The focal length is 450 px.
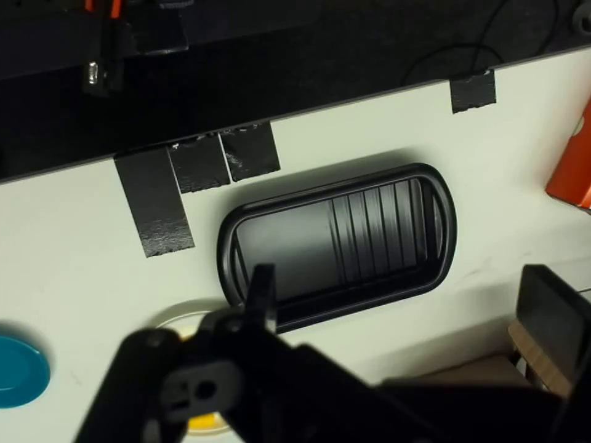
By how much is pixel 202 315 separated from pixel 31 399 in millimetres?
202

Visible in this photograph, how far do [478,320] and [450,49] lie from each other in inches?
30.56

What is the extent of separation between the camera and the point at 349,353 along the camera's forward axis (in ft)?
1.832

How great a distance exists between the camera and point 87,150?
104.3 cm

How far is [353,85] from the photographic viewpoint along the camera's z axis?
1.091 metres

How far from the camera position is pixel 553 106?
0.482 m

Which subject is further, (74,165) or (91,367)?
(91,367)

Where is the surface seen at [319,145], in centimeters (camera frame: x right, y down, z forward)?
(2.5, -7.6, 45.3)

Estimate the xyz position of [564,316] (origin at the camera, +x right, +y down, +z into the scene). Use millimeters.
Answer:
(78, 28, 129)

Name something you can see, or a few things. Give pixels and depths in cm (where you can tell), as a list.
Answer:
- black ribbed pan (306, 247): 48.4 cm
- plate (173, 321)

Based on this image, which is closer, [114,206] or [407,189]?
[114,206]

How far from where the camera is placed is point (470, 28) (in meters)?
1.091

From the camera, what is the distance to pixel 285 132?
44.3 centimetres

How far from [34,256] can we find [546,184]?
55.4 cm

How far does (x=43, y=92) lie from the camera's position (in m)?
0.985

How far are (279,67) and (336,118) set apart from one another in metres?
0.659

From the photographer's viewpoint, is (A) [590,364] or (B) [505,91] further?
(B) [505,91]

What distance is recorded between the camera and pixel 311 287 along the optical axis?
1.656 feet
